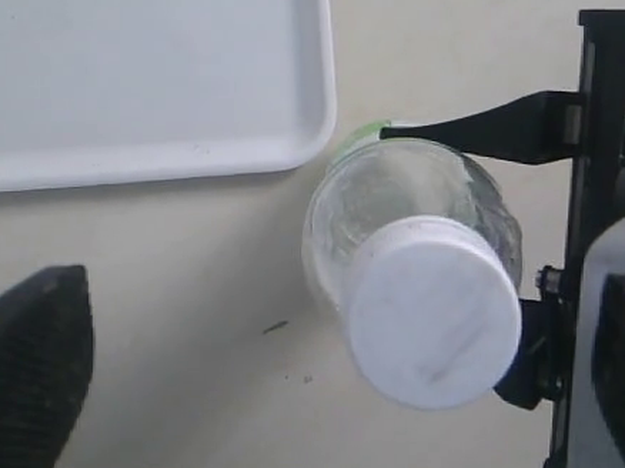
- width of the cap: 4cm
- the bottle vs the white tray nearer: the bottle
